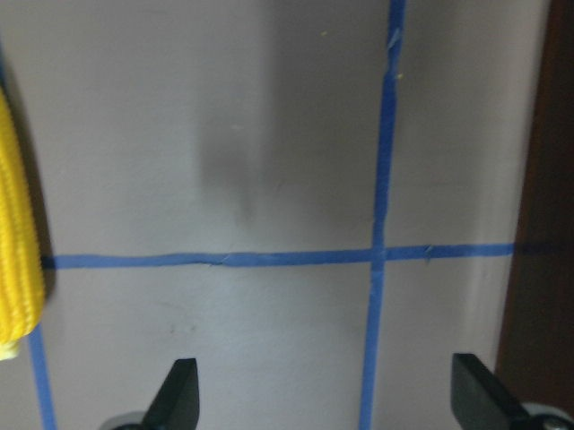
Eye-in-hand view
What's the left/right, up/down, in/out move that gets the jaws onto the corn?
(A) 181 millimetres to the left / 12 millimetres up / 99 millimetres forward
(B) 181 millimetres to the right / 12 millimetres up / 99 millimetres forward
A
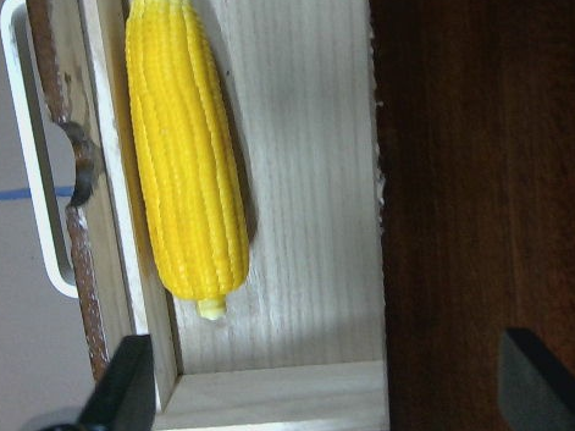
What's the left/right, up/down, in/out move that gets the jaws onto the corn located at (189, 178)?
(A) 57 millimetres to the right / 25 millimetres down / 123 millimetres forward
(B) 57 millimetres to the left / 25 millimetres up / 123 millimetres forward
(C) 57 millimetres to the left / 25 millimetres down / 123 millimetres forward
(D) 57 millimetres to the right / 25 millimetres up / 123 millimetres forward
B
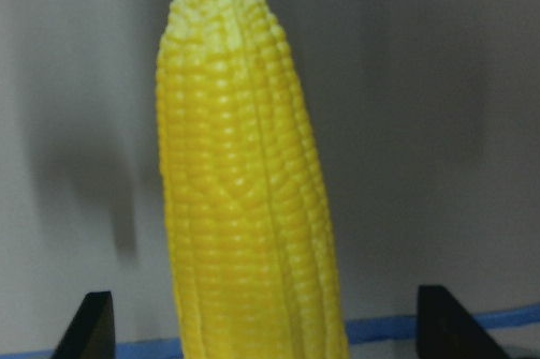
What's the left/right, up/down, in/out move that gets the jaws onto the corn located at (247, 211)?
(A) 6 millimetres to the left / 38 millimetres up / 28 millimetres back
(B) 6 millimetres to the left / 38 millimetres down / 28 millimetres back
A
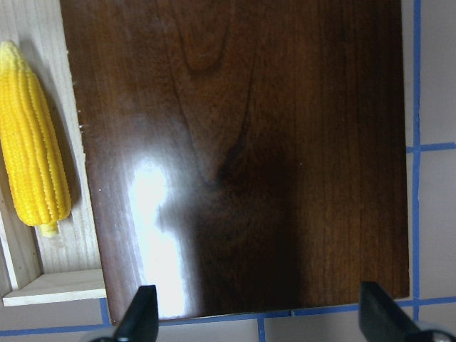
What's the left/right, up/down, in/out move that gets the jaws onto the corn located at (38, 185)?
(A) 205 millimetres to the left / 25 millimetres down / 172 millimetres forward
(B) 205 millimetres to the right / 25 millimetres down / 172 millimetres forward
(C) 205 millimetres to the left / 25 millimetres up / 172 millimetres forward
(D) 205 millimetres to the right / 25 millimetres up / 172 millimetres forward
C
